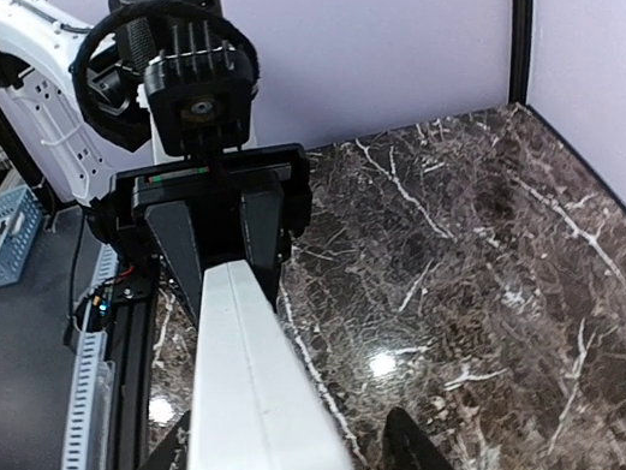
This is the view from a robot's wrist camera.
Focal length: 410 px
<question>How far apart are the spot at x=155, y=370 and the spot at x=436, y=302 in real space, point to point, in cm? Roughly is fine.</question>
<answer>About 36 cm.</answer>
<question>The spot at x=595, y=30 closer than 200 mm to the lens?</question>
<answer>No.</answer>
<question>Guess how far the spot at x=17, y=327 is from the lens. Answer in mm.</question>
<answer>It's about 562 mm away.</answer>
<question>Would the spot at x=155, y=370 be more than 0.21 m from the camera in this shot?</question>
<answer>Yes.</answer>
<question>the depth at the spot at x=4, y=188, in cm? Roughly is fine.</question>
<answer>I'd say 90 cm.</answer>
